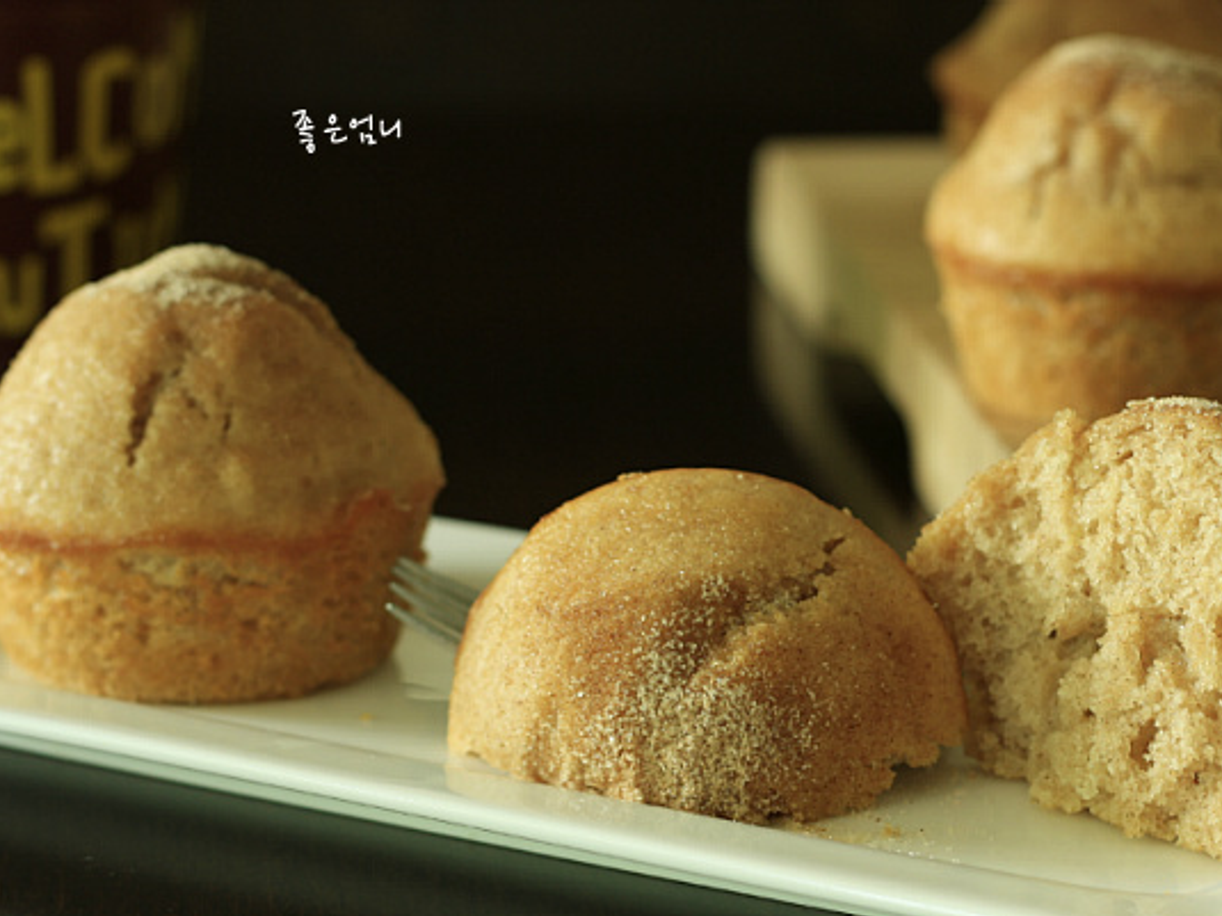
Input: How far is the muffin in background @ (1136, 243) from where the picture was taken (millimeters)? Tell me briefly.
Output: Roughly 541 millimeters.
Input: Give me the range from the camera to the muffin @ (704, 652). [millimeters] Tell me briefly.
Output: That's 414 millimeters.
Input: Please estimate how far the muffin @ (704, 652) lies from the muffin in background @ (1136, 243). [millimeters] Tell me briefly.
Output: I'd say 157 millimeters.
